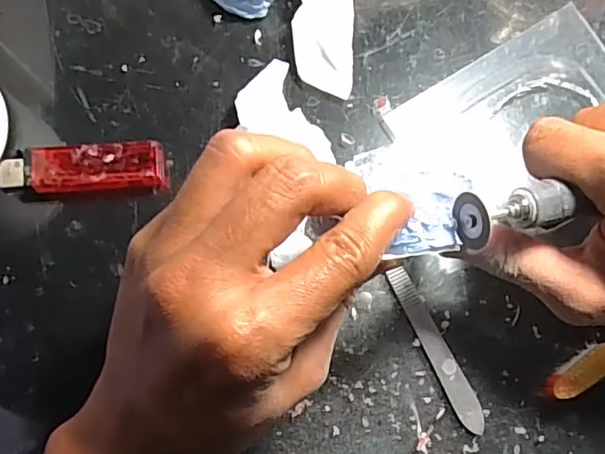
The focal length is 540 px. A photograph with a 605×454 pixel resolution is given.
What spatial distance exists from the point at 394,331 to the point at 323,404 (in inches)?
2.04

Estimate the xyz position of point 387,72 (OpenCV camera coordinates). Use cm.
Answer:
(4.9, -8.5, 31.1)

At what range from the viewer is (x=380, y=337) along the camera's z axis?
0.272m

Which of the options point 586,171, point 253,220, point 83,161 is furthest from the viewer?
point 83,161

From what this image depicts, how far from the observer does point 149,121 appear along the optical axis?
308 mm

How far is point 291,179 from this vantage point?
16.6cm

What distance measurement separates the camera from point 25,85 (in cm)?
36.5

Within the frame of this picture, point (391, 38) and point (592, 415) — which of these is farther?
point (391, 38)

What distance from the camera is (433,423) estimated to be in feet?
0.850

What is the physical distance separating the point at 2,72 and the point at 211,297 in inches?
10.59

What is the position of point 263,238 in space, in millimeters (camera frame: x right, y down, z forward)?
(-12, 4, 166)

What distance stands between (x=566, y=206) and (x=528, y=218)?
16 mm

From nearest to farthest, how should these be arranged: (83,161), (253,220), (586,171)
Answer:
1. (253,220)
2. (586,171)
3. (83,161)

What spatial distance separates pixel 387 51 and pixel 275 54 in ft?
0.207

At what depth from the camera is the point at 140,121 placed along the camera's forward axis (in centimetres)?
30.8

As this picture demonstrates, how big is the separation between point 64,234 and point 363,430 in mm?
187

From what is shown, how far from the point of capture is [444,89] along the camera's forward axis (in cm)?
30.5

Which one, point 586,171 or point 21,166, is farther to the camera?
point 21,166

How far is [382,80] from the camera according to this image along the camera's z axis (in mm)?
310

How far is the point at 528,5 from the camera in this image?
316 millimetres

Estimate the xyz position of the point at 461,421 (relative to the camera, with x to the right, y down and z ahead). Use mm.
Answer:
(79, 96, 256)

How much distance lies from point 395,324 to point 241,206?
14.0 cm

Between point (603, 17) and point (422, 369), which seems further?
point (603, 17)
